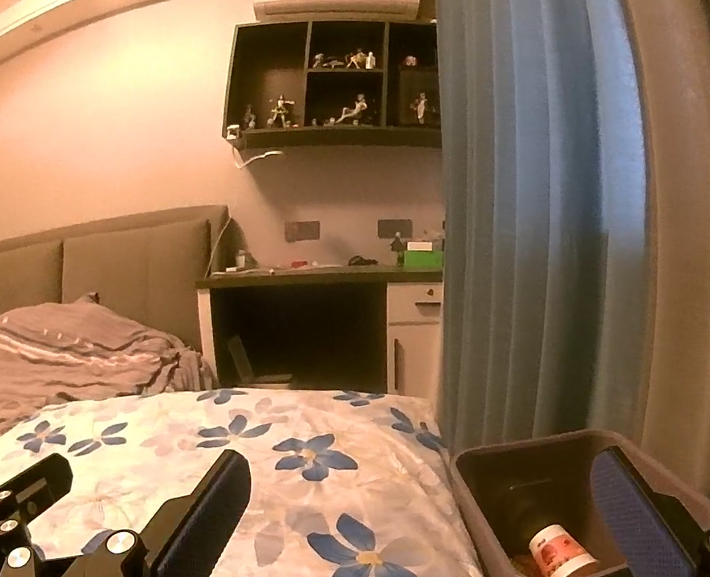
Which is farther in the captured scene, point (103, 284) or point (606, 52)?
point (103, 284)

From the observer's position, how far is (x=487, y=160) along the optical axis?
3.452 ft

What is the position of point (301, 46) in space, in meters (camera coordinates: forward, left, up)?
(1.794, 0.301, 1.199)

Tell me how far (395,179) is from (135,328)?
4.649 ft

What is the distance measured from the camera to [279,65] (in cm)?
185.3

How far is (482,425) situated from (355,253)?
120.3 cm

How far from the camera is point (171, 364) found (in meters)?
1.428

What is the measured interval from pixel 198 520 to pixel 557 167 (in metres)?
0.787

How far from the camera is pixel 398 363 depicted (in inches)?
61.43

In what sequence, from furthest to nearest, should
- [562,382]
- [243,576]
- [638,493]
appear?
1. [562,382]
2. [243,576]
3. [638,493]

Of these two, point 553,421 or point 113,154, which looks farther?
point 113,154

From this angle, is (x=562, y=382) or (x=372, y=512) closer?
(x=372, y=512)

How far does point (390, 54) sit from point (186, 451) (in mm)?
1903

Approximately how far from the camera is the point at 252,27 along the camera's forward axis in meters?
1.644

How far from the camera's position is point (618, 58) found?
524 millimetres

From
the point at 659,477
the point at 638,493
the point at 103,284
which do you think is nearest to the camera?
the point at 638,493

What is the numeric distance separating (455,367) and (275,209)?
1.206 metres

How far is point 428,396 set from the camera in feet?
5.148

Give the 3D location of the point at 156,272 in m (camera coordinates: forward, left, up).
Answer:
(1.763, 0.921, 0.097)

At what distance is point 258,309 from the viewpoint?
1.827 meters

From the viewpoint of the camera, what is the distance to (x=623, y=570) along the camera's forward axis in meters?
0.217

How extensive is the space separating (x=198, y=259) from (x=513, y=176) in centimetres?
140.1

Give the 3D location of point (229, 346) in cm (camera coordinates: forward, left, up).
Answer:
(169.4, 53.6, -23.1)
